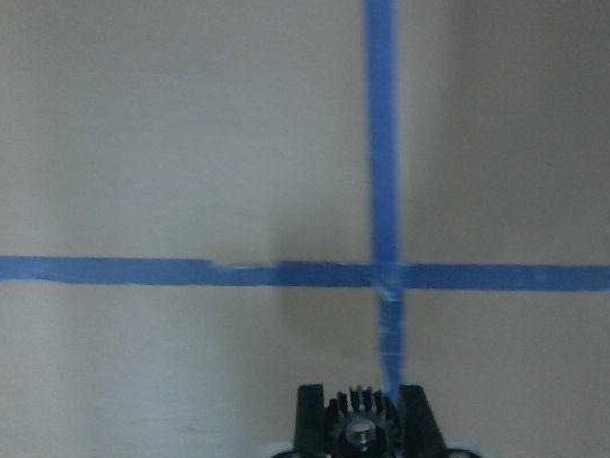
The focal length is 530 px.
Point [29, 222] has a depth from the camera of 7.7 inches.
The estimated depth of point [324, 216] from the camera is 7.5 inches.
From the look of it, point [537, 284] is 7.6 inches from the camera.
The scene depth at point [90, 181] is 7.6 inches.
